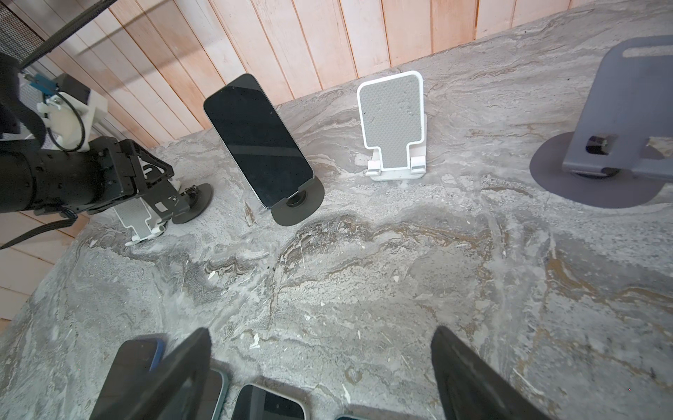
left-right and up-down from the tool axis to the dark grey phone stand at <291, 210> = left 0.037 meters; down 0.065 meters
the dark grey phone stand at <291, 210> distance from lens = 0.326 meters
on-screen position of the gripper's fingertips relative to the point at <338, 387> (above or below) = above
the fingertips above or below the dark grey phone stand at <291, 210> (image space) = below
